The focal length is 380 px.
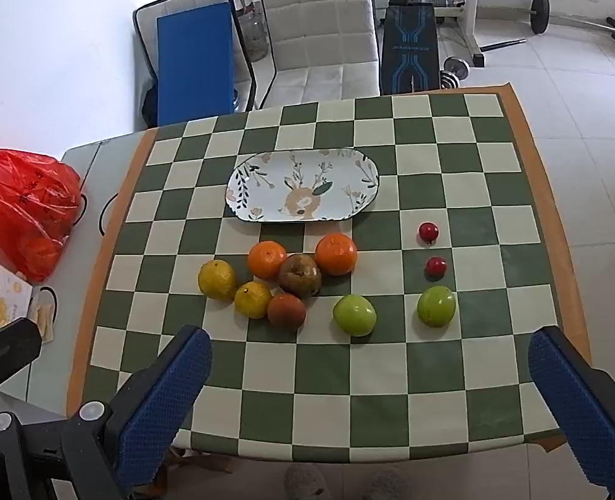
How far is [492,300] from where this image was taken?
514mm

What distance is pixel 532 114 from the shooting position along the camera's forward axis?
1559 millimetres

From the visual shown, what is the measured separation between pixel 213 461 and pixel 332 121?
110.6cm

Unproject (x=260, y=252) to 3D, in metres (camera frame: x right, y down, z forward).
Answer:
(-0.072, 0.005, 0.581)

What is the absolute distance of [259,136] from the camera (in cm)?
77.1

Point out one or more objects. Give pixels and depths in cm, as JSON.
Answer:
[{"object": "fruits", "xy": [311, 276], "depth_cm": 54.4}]

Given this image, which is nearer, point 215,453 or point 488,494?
point 215,453

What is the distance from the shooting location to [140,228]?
2.366 ft

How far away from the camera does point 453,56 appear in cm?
187.1

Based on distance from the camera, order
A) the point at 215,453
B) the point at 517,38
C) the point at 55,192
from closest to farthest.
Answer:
the point at 215,453 → the point at 55,192 → the point at 517,38

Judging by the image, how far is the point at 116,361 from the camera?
0.594 m

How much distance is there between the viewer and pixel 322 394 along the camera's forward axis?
0.509 m

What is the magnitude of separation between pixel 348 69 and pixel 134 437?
1.411m

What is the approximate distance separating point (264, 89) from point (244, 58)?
0.522 ft

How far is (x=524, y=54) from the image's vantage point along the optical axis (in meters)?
1.790

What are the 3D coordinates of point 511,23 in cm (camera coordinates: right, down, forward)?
(134.4, -154.0, 197.4)

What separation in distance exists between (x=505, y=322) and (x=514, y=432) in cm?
16.5
